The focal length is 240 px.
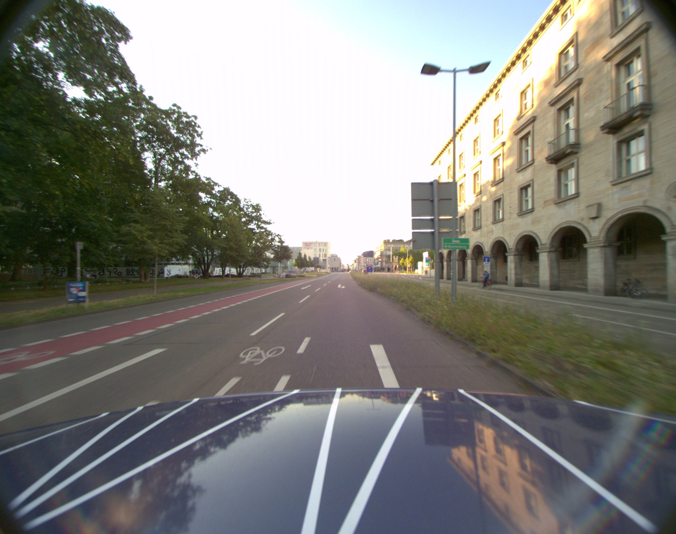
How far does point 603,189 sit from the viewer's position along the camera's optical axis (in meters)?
13.8

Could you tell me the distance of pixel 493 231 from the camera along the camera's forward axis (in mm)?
24331

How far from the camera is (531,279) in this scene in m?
23.8

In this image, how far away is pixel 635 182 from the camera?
40.3 ft

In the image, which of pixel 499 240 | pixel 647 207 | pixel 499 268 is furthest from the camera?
pixel 499 268

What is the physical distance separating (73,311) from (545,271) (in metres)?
27.8

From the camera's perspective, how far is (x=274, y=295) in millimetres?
16536

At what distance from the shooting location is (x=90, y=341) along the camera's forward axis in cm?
626

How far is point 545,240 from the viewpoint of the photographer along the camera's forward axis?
706 inches

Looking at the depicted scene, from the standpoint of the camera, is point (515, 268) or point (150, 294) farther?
point (515, 268)

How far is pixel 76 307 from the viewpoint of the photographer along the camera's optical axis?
11.0m

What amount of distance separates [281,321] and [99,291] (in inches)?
660

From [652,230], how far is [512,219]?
8.15 meters

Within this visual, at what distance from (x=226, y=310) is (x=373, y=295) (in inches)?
329

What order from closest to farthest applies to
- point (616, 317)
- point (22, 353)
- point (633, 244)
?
point (22, 353), point (616, 317), point (633, 244)

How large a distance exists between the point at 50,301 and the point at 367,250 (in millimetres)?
34598

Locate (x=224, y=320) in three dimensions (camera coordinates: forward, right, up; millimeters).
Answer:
(8582, -4166, -1819)

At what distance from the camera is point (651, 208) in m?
11.6

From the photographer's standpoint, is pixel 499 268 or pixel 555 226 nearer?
pixel 555 226

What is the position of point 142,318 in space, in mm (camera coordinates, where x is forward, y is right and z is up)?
(9266, -7671, -1910)

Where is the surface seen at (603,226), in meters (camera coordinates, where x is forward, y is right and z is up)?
(13.80, 15.37, 2.50)

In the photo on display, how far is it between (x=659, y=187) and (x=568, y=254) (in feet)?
33.0
